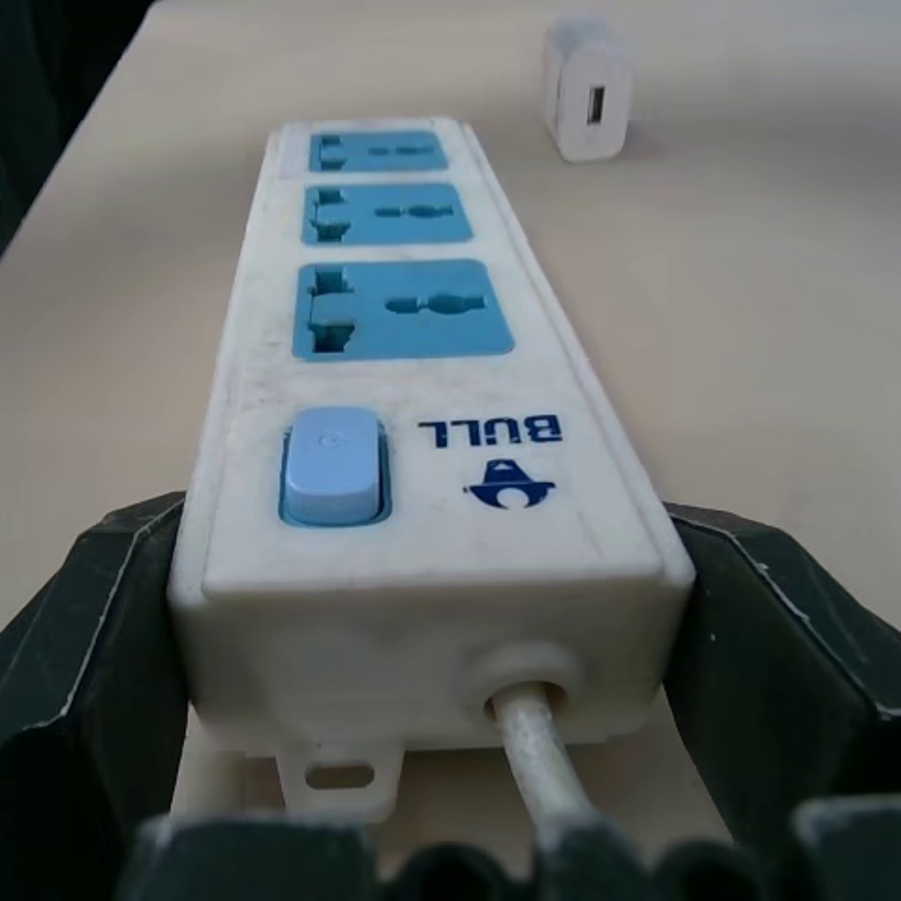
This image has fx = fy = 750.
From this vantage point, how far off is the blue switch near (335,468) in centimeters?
8.1 centimetres.
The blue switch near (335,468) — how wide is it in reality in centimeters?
1.1 centimetres.
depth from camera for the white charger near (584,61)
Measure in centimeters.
21.5 centimetres.
